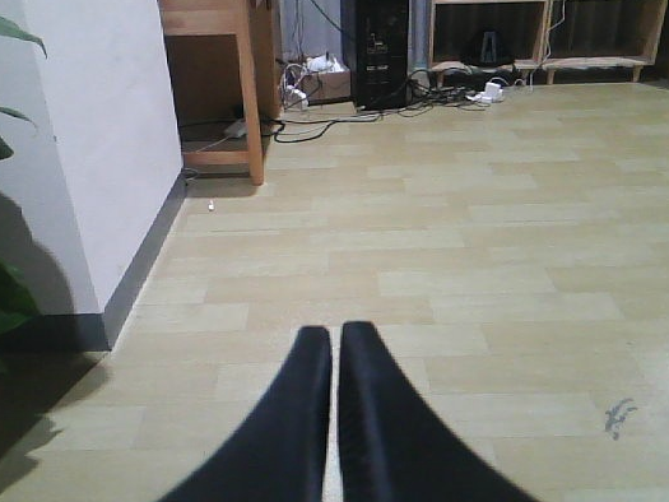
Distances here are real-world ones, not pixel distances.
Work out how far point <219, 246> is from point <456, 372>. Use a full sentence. From point <219, 246> to point <456, 372> it is 89.5 cm.
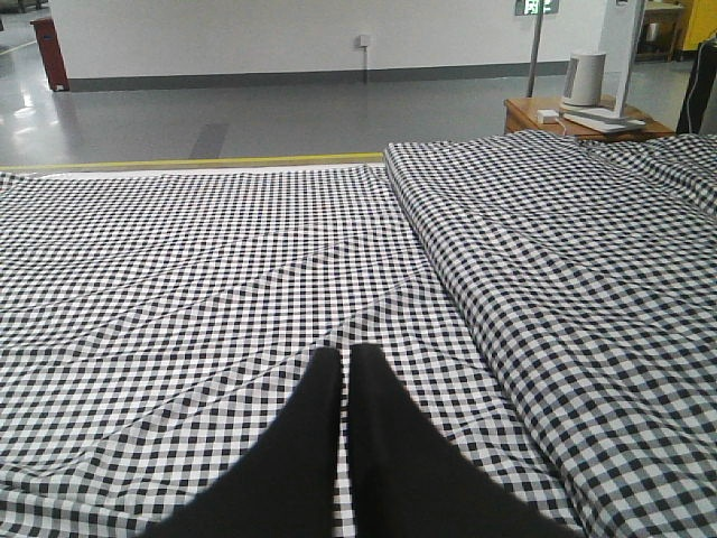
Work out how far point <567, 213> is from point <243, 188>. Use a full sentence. From point <567, 213> to point <243, 188> it is 78.0 cm.
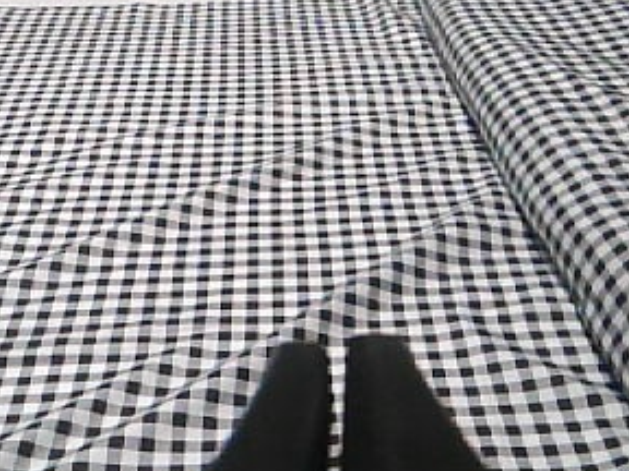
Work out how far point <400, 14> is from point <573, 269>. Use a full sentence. From point <400, 14> to point <573, 269> it is 66.6 cm.
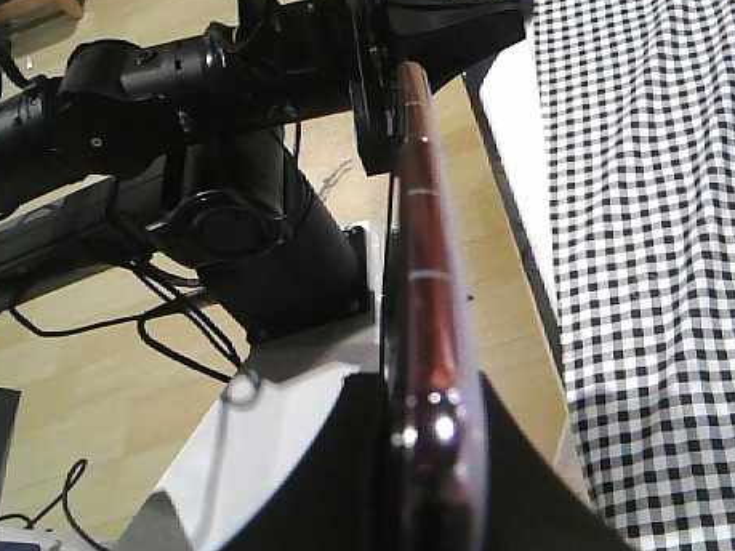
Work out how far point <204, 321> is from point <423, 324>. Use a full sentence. From point <204, 321> to point <423, 324> it is 47.5 cm.
